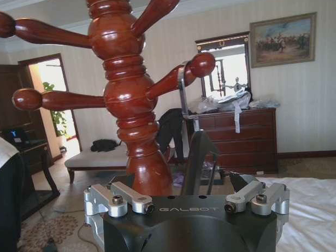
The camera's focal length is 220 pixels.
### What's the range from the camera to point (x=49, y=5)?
approx. 2.73 m

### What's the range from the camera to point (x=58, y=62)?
approx. 4.00 m

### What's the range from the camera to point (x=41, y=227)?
approx. 2.35 m

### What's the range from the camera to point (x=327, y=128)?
approx. 3.03 m

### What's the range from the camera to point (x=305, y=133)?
approx. 3.12 m

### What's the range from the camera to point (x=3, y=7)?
approx. 2.66 m

